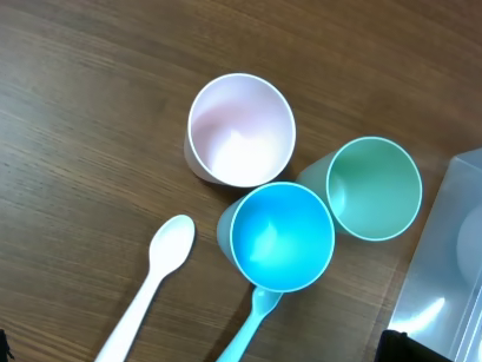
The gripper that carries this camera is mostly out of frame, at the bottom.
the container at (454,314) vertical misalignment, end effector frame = down 12.7 cm
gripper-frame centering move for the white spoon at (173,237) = left 1.7 cm, down 9.0 cm
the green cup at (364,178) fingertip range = 28.7 cm
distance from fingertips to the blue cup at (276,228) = 25.0 cm
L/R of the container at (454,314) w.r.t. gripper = right
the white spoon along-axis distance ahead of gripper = 21.4 cm
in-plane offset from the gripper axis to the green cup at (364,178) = right 14.9 cm, down 4.7 cm
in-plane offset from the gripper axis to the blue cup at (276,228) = right 7.2 cm, down 8.6 cm
